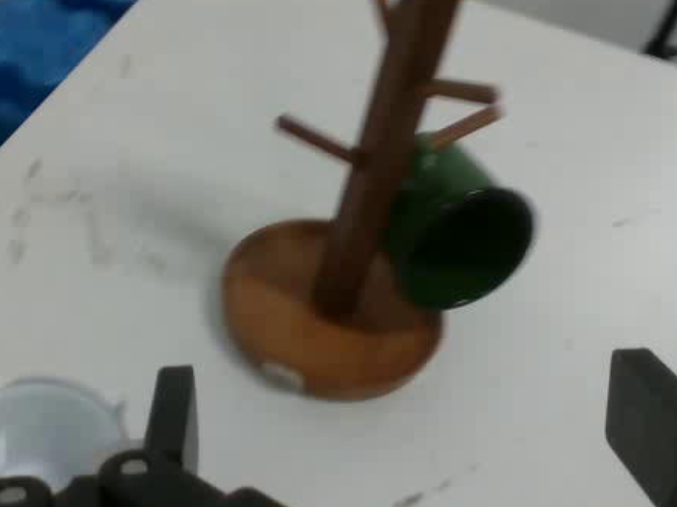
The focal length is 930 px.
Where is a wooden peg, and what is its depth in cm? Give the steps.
Pixel: (483, 118)
Edges: (430, 144), (499, 109)
Apparent span = √((499 − 430)² + (144 − 109)²) = 77 px
Actual span ≈ 4.1 cm
Depth = focal length × actual span / apparent span = 930 × 4.1 / 77 = 49.5 cm
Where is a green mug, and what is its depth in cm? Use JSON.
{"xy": [459, 234], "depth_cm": 58.9}
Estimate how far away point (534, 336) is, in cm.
65.5
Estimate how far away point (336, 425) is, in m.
0.568
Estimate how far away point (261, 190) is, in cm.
70.1
